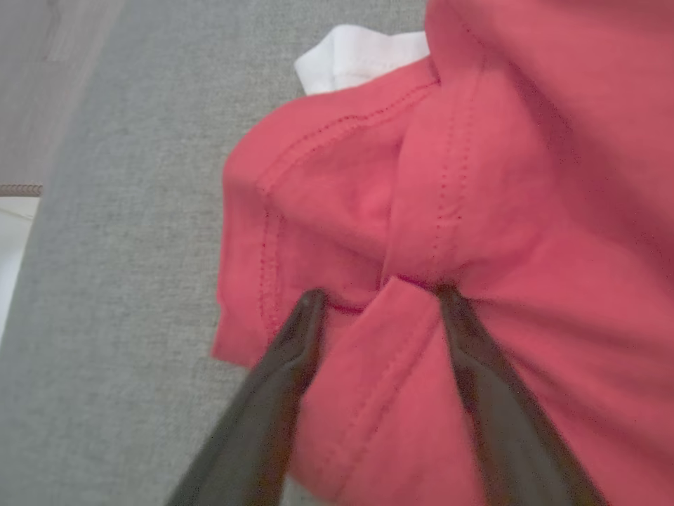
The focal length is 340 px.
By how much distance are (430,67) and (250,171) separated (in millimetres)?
62

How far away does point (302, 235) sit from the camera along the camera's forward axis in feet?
0.316

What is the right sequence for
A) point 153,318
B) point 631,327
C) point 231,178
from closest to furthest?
point 631,327 → point 231,178 → point 153,318

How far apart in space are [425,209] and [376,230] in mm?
14

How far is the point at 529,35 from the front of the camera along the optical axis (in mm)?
77

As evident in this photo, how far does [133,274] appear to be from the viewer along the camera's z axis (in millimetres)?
124

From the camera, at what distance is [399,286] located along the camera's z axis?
0.085 metres

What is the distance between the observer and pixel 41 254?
140 mm

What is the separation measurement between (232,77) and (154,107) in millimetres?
33

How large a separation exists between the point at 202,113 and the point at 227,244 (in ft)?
0.206

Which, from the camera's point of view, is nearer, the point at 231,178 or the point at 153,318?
the point at 231,178

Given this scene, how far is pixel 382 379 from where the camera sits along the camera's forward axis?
78 mm

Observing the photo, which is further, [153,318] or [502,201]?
[153,318]

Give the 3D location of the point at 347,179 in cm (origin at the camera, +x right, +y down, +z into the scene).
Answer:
(0.3, -1.9, 9.1)

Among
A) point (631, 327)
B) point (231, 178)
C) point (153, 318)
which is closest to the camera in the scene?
point (631, 327)

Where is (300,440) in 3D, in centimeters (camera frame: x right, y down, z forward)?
(-0.8, 4.2, 7.7)

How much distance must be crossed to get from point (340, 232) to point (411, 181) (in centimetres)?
2.2

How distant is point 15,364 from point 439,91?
0.172m

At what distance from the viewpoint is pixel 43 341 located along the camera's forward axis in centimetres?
12.9

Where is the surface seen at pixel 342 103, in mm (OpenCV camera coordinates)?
(2, -42, 98)

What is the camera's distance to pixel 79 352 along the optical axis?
0.122 metres

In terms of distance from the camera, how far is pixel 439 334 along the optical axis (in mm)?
83

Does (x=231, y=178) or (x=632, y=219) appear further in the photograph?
(x=231, y=178)
